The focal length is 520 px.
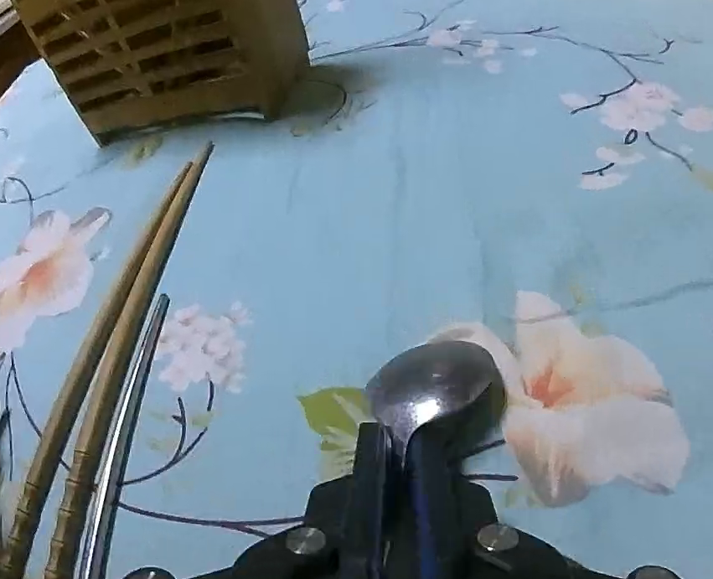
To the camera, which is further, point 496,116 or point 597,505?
point 496,116

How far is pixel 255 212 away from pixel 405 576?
147mm

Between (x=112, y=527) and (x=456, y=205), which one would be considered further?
(x=456, y=205)

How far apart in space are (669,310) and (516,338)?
4.7 centimetres

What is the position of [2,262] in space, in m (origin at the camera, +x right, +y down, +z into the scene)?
(-0.205, -0.017, 0.247)

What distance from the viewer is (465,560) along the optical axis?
2.92 inches

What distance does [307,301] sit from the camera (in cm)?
16.7

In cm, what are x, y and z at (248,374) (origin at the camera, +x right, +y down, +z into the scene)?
(-3.3, 2.6, 15.5)

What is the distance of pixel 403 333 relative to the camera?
0.492 feet

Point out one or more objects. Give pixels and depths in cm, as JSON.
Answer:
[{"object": "tablecloth", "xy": [674, 150], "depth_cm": 16.8}, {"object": "metal spoon", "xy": [435, 385], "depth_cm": 12.6}]

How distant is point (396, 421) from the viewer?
12.4 cm

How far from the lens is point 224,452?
0.459 ft

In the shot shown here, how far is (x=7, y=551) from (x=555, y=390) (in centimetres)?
18.6

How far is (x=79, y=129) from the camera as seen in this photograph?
331 millimetres

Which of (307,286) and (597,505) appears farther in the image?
(307,286)

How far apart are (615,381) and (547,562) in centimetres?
6.6

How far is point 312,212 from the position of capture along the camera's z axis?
0.195 metres

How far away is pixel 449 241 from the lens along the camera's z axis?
16.8 centimetres
